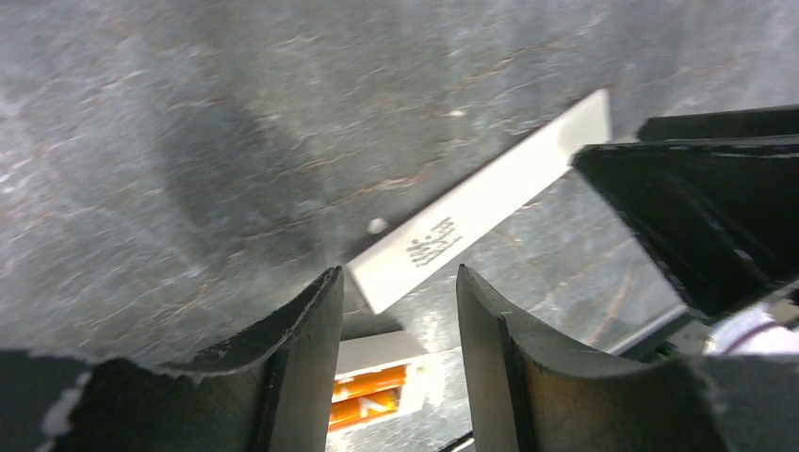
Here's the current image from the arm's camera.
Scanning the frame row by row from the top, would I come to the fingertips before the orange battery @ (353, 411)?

Yes.

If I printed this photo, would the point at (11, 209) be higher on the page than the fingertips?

Yes.

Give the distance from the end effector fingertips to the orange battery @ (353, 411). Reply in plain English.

Right now, the orange battery @ (353, 411) is 5.5 cm from the gripper tips.

